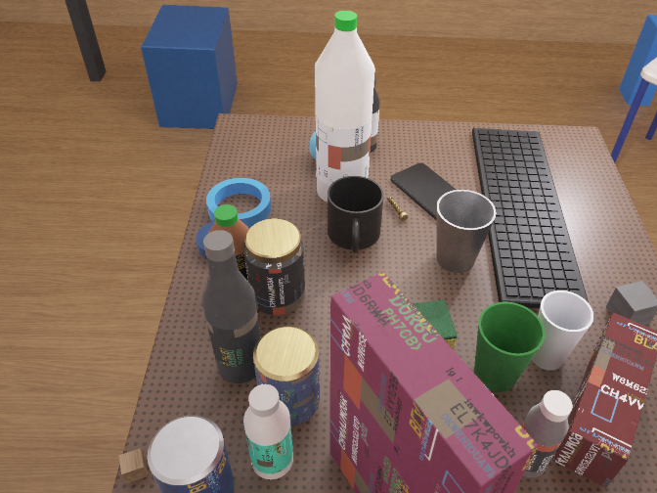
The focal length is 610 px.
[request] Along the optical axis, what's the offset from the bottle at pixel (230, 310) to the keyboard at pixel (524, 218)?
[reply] About 29.4 cm further away.
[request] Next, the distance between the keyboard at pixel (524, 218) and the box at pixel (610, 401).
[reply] I get 37.4 cm.
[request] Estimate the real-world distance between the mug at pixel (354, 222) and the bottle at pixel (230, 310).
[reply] Roughly 27.8 cm.
